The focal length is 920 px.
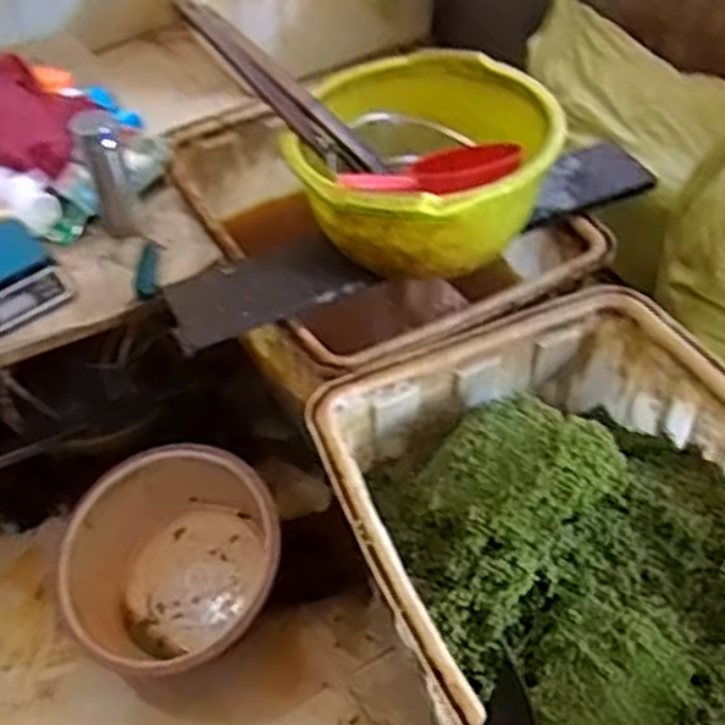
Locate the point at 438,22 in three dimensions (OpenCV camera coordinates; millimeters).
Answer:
(221, -988, 2715)

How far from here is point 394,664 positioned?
1.471m

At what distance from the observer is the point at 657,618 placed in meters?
1.171

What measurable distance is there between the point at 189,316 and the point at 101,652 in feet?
1.792

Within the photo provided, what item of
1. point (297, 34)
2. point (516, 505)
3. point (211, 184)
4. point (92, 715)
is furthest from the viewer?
point (297, 34)

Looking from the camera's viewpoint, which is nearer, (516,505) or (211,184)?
(516,505)

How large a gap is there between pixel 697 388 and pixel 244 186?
1003 mm

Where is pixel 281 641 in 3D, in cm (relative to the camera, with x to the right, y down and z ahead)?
(-13.3, 45.8, 150.3)

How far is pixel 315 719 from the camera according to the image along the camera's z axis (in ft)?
4.563

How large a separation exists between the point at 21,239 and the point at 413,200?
2.393 feet

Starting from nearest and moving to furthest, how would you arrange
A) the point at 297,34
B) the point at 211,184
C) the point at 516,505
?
the point at 516,505 < the point at 211,184 < the point at 297,34

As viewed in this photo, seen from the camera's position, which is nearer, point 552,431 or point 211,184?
point 552,431

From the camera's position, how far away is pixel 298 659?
1.492 m

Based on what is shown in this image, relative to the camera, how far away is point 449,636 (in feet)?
3.928

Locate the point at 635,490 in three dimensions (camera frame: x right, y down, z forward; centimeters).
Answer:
(37.3, 17.5, 126.9)

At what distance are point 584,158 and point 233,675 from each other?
3.412 ft

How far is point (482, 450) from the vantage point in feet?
4.136

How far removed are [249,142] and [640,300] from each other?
0.884 metres

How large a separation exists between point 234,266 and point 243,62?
1.018 ft

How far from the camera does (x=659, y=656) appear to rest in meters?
1.119

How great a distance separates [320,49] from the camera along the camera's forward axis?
2.493 metres

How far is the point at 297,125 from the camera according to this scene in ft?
4.609

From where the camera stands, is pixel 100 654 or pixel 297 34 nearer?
pixel 100 654
